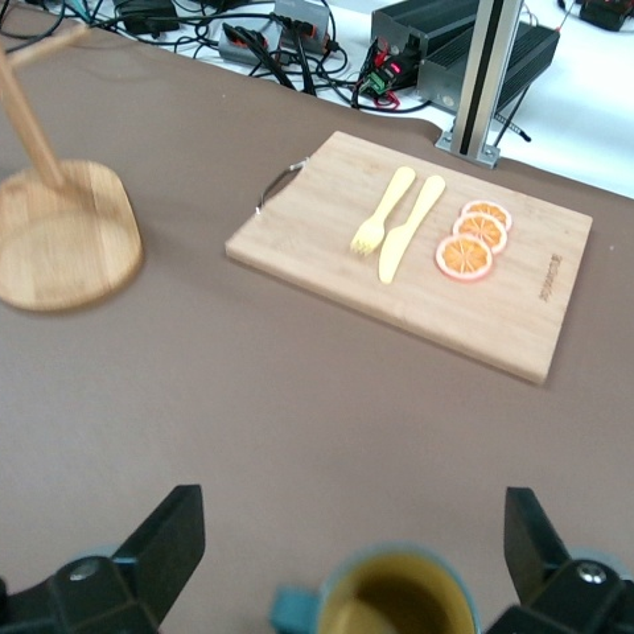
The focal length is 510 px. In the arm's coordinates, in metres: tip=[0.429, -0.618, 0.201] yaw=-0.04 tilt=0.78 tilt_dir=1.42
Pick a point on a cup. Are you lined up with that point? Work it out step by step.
Cup: at (391, 588)
Where the gripper would land if lowered vertically: (344, 598)
Gap right in the picture ≈ 0.025 m
Gap up in the picture ≈ 0.005 m
Picture right, in the arm's axes = (cos(yaw), sin(yaw)) = (cos(-0.04), sin(-0.04)) = (0.999, -0.040)
Picture up, in the arm's axes = (-sin(yaw), cos(yaw)) = (0.040, 0.999)
Move = gap right · picture right + gap up · picture up = 0.025 · (0.999, -0.040) + 0.005 · (0.040, 0.999) = (0.025, 0.004) m
Target = tip + move = (0.429, -0.618) + (0.025, 0.004) = (0.454, -0.614) m
Distance to move = √(0.025² + 0.004²) = 0.025 m
Lined up (within 0.02 m)? 0.025 ≥ 0.02, so no
